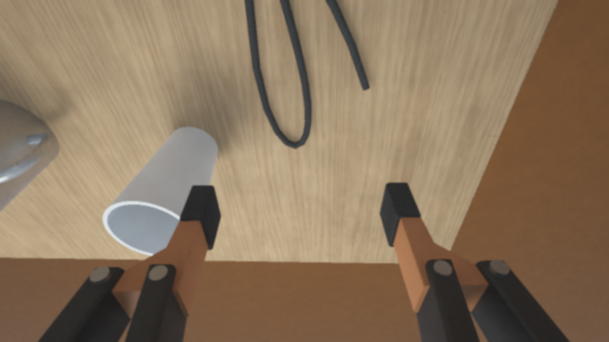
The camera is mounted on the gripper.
**The spot at (247, 6): still ahead of the fingertips after they advance 8 cm in the direction they face?**
Yes

**how much further forward from the jaw tips to the spot at (412, 1)
Measure in centimeters.**
Roughly 17.5 cm

**Is the cup seen at (161, 191) within a radius of 8 cm around the gripper fingertips?**
No

**Robot, how far are your fingertips from the spot at (64, 177) (centimeters)?**
Roughly 38.8 cm

**Sideways distance, fingertips to the spot at (247, 6) (centimeters)?**
Left by 3.8 cm

**From the wrist camera, does the spot at (412, 1) show up left or right of the gripper?**
Right

